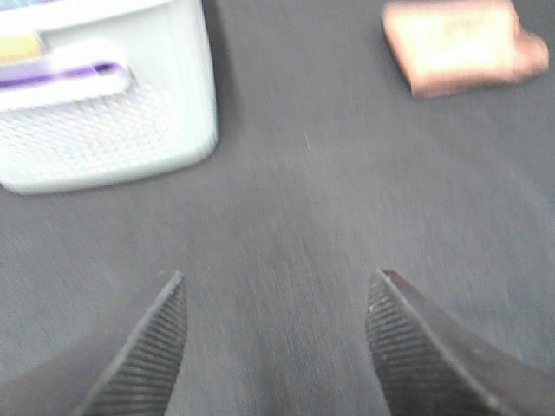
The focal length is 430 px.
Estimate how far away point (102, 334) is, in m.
0.084
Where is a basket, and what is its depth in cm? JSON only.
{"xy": [108, 104], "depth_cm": 36.7}
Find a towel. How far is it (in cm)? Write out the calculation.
Pixel: (464, 45)
Edge pixels: (392, 49), (546, 45)
Size in pixels = √((546 − 392)² + (49 − 45)²) = 154 px
Actual size ≈ 19.0 cm
Depth = focal length × actual size / size in pixels = 430 × 19.0 / 154 = 53.1 cm
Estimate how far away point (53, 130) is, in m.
0.377
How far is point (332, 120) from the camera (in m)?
0.498
